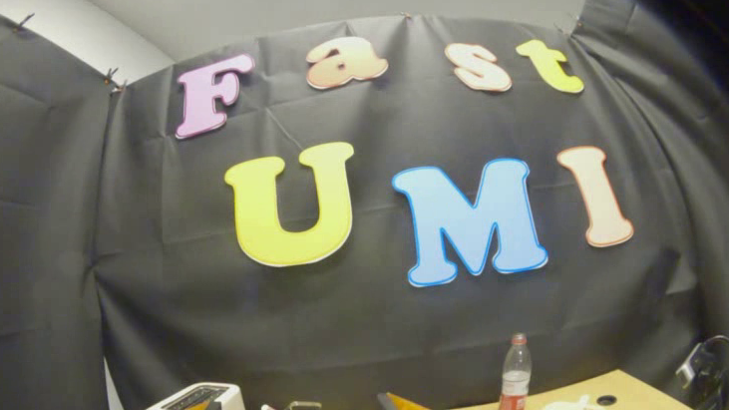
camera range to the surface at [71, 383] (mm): 465
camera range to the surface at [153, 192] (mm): 845
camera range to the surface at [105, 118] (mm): 978
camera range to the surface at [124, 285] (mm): 737
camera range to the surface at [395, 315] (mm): 730
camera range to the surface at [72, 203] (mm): 727
